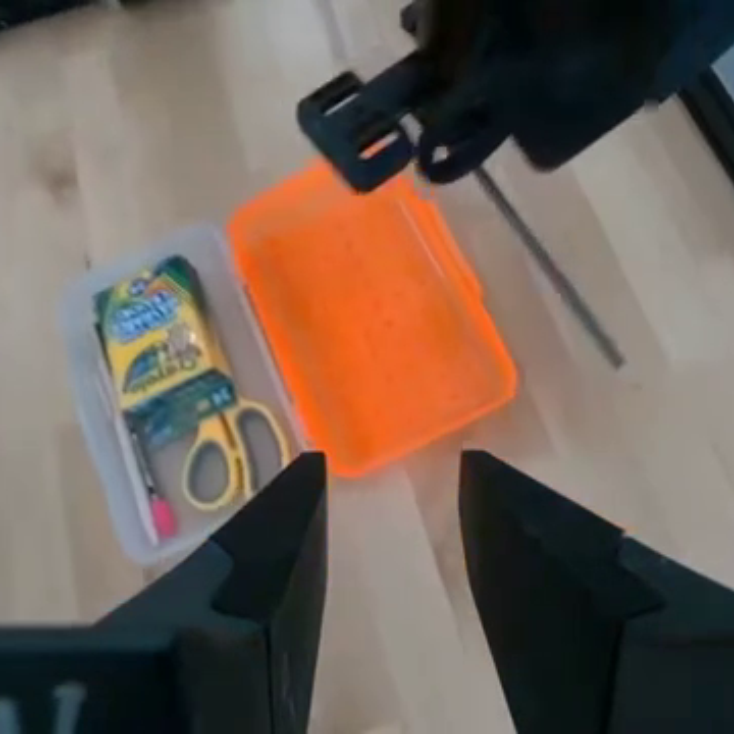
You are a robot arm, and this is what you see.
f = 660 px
1. How wide does the hand have to open to take the yellow-green crayon box at pixel (149, 333) (cm)? Leave out the unit.
7.5
2. distance from camera to the yellow-green crayon box at pixel (149, 333) (cm)? Leave out the unit.
45.0
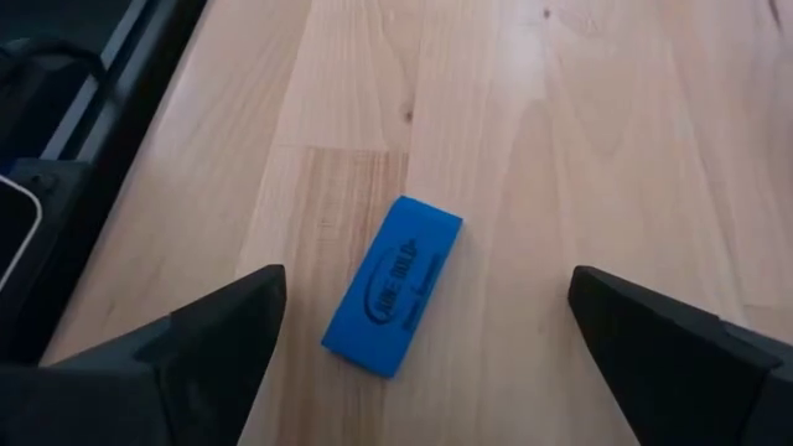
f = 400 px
3. How wide does the hand have to open to take the blue block at pixel (393, 285) (cm)? Leave out the unit.
1.9
4. distance from camera to the blue block at pixel (393, 285) (cm)? Leave out the unit.
10.0
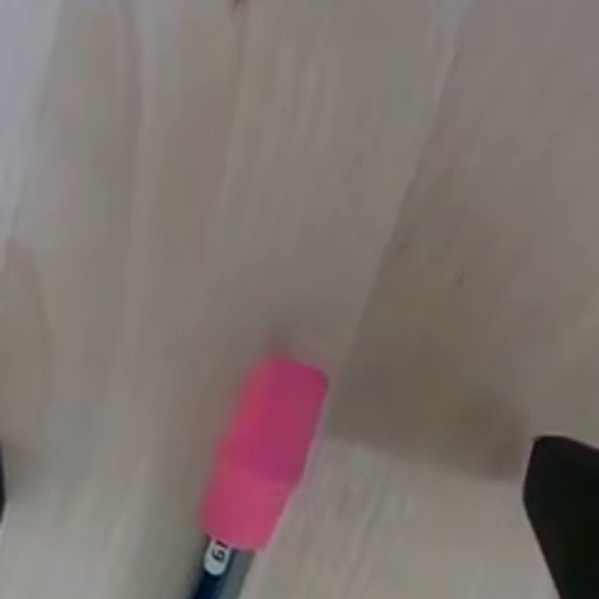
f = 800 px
5. How wide does the hand have to open to take the pink eraser at pixel (267, 449) (cm)? Leave out the unit.
1.2
6. distance from camera to the pink eraser at pixel (267, 449) (cm)? Leave out the unit.
10.7
